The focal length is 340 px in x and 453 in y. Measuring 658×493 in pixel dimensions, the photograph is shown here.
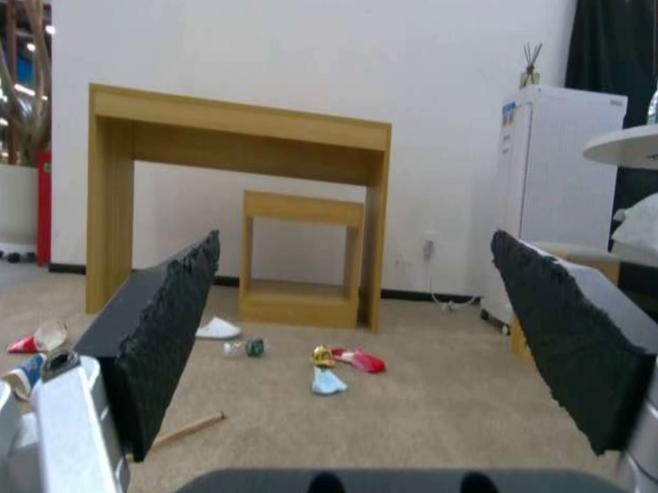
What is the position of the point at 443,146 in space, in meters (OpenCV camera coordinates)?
(0.767, -0.505, 2.279)

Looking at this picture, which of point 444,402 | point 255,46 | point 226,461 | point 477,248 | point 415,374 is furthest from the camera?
point 477,248

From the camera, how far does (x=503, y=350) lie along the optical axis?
5.277 ft

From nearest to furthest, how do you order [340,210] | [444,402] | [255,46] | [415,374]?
[444,402], [415,374], [340,210], [255,46]

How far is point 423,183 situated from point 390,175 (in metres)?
0.232

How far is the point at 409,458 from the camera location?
2.787ft

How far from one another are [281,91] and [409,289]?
1.284 m

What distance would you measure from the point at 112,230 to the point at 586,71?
301.4 cm

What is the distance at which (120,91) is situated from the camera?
1.468 meters

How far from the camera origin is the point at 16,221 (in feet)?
7.019

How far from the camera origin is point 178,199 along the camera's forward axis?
2120mm

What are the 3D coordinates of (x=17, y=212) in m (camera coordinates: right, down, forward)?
(-1.975, -0.163, 2.134)

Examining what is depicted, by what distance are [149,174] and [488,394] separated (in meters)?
2.042

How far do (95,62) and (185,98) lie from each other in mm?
949

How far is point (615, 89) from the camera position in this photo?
234.3cm

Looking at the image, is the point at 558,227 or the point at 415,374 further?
the point at 558,227

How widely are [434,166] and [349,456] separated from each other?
1.773 metres

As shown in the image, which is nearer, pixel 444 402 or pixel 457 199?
pixel 444 402

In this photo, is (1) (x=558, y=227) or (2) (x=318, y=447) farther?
(1) (x=558, y=227)

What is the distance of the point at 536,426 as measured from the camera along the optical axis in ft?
3.450

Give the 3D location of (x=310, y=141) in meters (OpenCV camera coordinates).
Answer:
(-0.092, -0.369, 1.578)

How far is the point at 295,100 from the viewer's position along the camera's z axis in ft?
7.036

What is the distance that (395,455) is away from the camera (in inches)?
33.70
